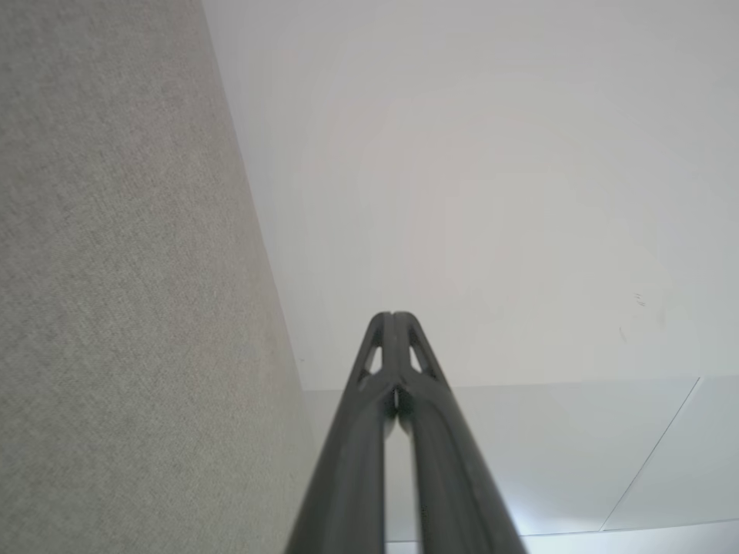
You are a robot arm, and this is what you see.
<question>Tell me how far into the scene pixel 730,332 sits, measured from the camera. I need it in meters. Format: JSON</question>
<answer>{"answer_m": 0.619}</answer>
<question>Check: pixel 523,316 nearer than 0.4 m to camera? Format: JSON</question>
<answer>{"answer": false}</answer>
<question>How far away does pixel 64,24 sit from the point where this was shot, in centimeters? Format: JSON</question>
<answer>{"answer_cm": 16.6}</answer>
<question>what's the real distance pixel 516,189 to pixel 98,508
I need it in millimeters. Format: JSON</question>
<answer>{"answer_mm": 525}</answer>
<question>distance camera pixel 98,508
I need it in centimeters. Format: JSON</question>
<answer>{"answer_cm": 18.3}</answer>
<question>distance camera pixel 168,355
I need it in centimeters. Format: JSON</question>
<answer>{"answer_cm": 23.4}</answer>
